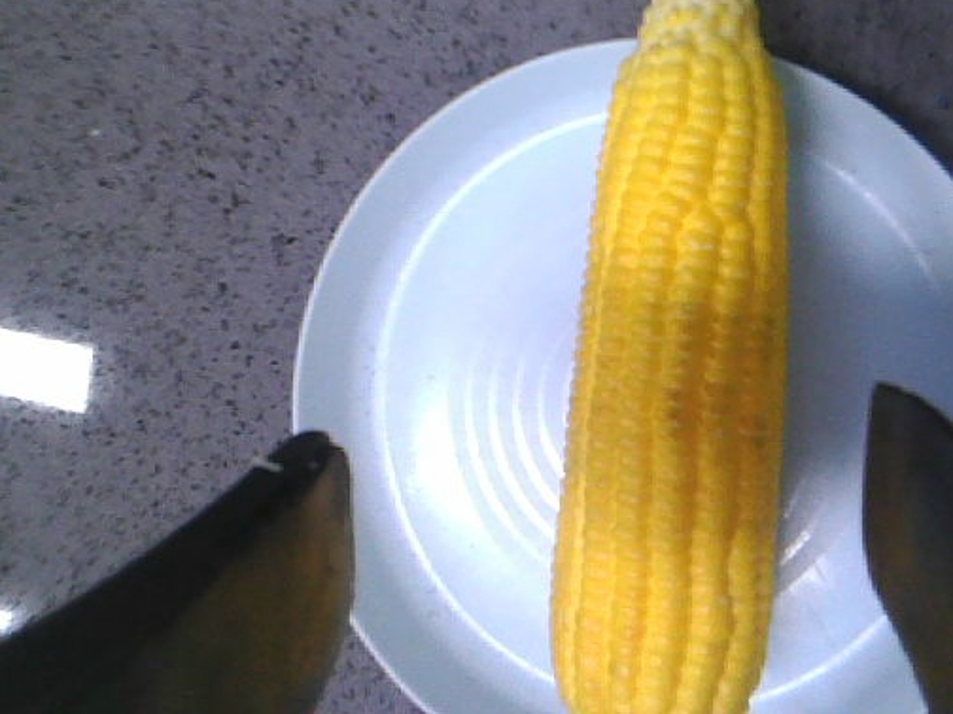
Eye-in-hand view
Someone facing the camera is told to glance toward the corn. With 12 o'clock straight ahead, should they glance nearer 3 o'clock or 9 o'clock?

9 o'clock

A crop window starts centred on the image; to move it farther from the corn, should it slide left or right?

left

